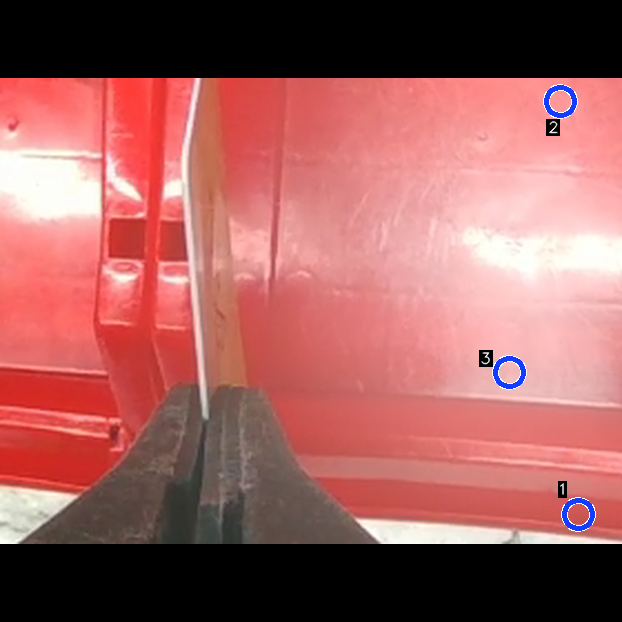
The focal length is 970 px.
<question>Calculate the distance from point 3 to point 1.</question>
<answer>4.5cm</answer>
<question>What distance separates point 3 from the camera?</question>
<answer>23.5cm</answer>
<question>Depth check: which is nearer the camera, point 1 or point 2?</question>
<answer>point 1</answer>
